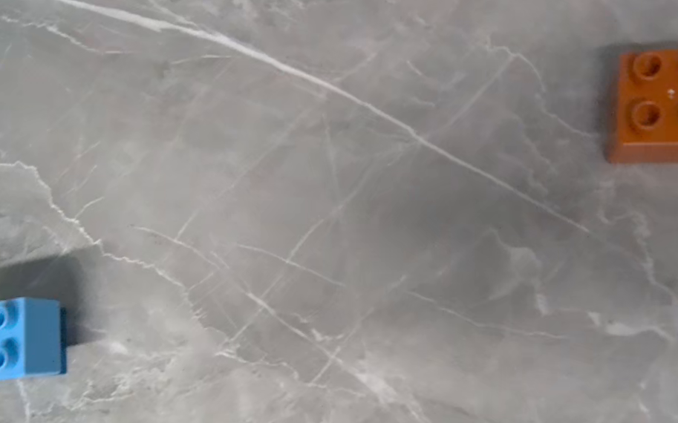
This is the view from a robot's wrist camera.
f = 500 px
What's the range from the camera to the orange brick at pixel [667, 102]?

17.7 centimeters.

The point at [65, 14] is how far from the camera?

29.4 centimeters.

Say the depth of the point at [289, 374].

20.9 centimeters.

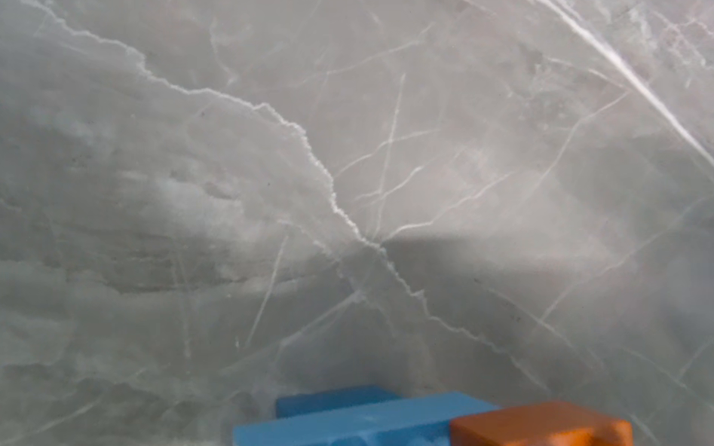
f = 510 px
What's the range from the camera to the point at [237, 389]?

13.8 centimeters.

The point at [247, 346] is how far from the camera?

14.0 centimeters.

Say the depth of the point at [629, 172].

20.1 centimeters.

